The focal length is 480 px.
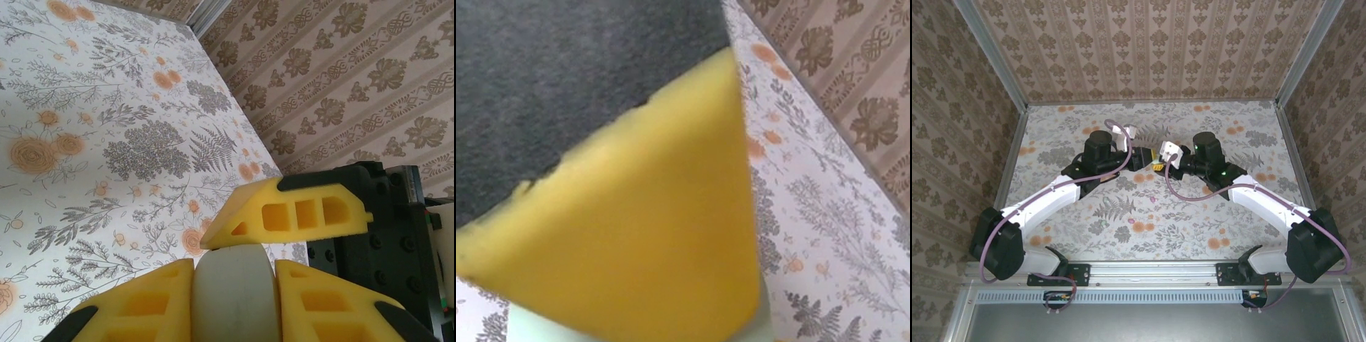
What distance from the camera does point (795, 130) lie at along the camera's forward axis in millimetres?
575

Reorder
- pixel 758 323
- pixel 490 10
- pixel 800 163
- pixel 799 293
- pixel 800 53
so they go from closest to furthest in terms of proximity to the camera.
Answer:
pixel 490 10 → pixel 758 323 → pixel 799 293 → pixel 800 163 → pixel 800 53

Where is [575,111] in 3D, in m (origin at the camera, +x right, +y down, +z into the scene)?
(-0.010, -0.006, 0.046)

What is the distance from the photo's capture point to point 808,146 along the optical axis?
562mm

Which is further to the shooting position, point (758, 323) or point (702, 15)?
point (758, 323)

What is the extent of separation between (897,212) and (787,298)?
0.692 feet

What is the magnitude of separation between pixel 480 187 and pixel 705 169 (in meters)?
0.022

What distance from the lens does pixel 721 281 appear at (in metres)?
0.061

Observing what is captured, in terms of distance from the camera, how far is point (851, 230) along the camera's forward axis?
49.4 cm

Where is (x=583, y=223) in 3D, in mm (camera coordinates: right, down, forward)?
(-10, 5, 47)

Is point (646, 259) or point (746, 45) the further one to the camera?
point (746, 45)

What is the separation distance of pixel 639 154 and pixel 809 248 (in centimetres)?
43.0

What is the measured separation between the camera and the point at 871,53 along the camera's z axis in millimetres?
616

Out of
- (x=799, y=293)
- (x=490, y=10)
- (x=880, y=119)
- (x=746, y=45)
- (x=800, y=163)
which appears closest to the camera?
(x=490, y=10)

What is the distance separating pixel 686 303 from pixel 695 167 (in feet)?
0.068

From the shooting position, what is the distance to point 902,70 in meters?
0.581

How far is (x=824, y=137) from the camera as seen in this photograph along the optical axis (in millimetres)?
589

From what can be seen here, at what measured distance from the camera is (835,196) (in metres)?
0.520

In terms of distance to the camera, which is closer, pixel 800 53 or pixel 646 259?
pixel 646 259

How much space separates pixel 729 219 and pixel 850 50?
641 millimetres

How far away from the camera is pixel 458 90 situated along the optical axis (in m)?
0.045

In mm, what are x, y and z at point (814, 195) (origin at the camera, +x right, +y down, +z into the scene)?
(133, 25, 507)

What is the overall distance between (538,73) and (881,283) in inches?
18.56
